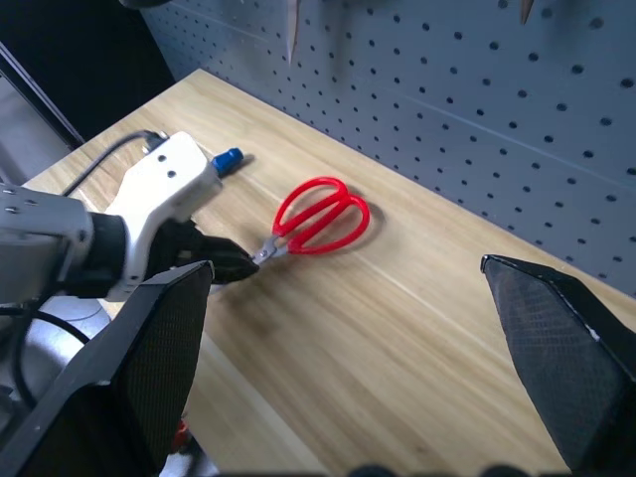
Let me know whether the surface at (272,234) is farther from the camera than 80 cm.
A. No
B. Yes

A

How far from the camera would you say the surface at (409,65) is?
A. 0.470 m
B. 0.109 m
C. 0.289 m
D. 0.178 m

C

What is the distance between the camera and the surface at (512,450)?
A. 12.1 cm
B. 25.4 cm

B

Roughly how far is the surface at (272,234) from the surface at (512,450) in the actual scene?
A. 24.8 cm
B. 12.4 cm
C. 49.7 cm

A

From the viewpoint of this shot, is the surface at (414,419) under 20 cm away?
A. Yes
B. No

B

